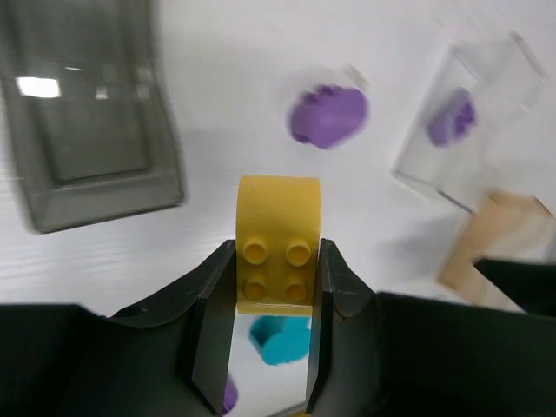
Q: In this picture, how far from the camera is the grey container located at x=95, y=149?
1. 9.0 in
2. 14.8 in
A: 1
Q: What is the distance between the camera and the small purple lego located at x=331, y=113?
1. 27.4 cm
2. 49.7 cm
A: 1
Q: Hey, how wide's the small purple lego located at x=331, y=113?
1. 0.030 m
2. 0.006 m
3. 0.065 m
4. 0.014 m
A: 3
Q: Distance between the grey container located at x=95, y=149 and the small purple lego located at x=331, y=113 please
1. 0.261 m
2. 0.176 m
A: 2
